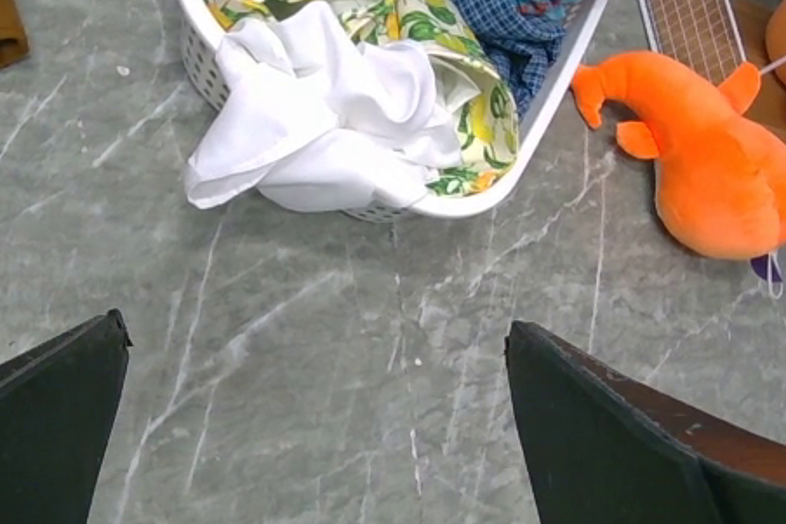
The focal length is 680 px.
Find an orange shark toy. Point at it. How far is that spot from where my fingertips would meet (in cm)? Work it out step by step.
Where the fingertips would meet: pixel (314, 334), depth ≈ 14.9 cm
Orange shark toy: pixel (732, 188), depth ≈ 52.7 cm
Forward = object depth − fingertip depth = 52.7 − 14.9 = 37.8 cm
Right of the fingertips ≈ 31.1 cm
Down from the fingertips ≈ -6.8 cm
Distance = √(forward² + right² + down²) = √(37.8² + 31.1² + (-6.8)²) = 49.4 cm
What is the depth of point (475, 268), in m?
0.486
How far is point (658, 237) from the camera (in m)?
0.588
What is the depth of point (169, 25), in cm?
43.4
